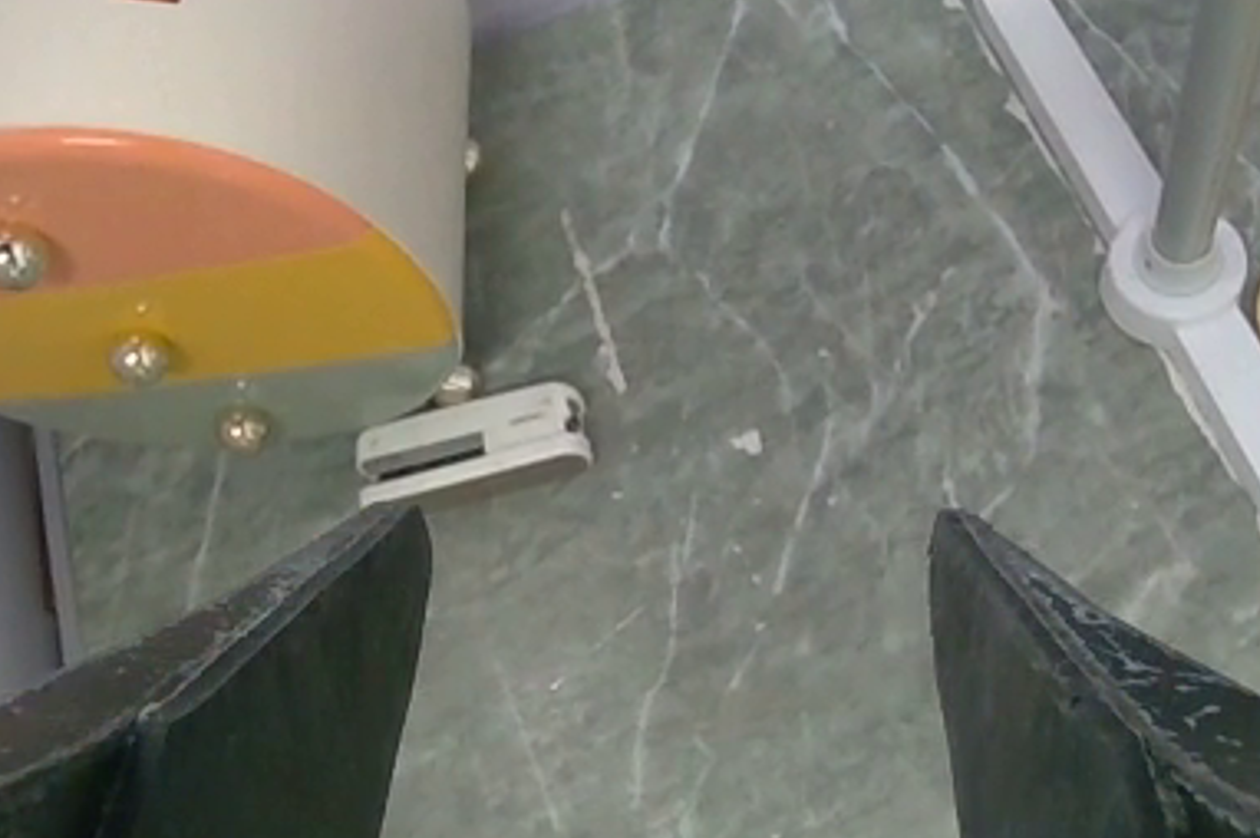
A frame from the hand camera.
<question>The small white clip, length end to end?
a. 30 millimetres
b. 104 millimetres
c. 194 millimetres
d. 56 millimetres</question>
<answer>b</answer>
<question>Please work out how wide the small white clip is.
a. 21 millimetres
b. 38 millimetres</question>
<answer>b</answer>
<question>What depth would a depth sensor at the camera report for the small white clip?
a. 576 millimetres
b. 319 millimetres</question>
<answer>a</answer>
